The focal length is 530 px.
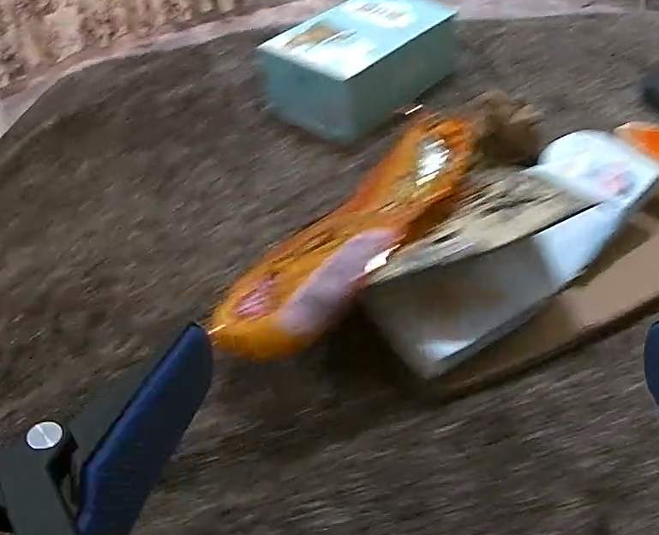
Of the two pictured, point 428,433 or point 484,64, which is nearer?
point 428,433

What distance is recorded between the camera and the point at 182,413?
102mm

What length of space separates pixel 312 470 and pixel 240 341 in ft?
0.16

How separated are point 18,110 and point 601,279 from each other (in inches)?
80.48

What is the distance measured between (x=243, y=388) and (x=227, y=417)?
0.042ft

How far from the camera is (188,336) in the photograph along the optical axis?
0.348ft

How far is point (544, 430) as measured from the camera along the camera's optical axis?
155 mm

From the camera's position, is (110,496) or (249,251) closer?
(110,496)

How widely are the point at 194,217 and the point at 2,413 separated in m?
0.13

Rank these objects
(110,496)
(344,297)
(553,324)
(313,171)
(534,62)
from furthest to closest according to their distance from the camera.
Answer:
(534,62), (313,171), (553,324), (344,297), (110,496)

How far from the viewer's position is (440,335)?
0.16 metres

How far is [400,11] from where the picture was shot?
0.997 ft

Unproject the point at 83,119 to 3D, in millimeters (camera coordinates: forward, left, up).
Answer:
(334, 177, 95)

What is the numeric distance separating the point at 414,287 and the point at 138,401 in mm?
111

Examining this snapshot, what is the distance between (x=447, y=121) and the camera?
22.4cm

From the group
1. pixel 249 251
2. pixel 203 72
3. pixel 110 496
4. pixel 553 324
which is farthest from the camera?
pixel 203 72

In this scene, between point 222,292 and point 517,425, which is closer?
point 517,425

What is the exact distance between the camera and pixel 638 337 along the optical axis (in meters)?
0.17

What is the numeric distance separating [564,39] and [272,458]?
1.173ft

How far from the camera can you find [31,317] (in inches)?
8.31

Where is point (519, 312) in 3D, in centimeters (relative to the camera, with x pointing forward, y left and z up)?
(17.7, -6.6, -1.7)

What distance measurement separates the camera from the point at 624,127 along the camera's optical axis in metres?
0.24

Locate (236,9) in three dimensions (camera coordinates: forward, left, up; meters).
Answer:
(2.157, 0.457, 1.128)
